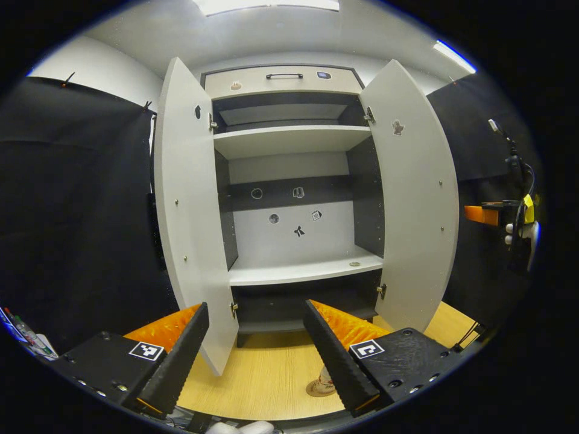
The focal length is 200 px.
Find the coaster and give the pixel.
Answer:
[316,390]

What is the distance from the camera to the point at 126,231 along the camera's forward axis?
62.1 centimetres

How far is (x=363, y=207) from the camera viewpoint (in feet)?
2.135

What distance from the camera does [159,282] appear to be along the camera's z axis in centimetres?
77.2

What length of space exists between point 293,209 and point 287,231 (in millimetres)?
98

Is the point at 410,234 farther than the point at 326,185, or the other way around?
the point at 326,185

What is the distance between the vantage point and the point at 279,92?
1.500ft

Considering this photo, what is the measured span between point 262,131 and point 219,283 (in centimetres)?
43.5

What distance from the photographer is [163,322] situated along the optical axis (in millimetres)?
89

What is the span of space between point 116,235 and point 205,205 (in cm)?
59.0

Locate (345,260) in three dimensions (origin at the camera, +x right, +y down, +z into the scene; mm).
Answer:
(182, 152, 579)

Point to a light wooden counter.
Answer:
(263, 380)

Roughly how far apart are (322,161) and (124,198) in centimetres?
87.1

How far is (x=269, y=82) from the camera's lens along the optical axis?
17.21 inches

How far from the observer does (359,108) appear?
0.506 metres

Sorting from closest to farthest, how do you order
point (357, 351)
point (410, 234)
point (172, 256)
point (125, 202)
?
point (357, 351)
point (172, 256)
point (410, 234)
point (125, 202)

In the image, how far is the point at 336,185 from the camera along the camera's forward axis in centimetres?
73.5

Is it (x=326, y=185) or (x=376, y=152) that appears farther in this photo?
(x=326, y=185)

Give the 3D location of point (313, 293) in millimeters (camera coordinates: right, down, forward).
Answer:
(103, 327, 681)
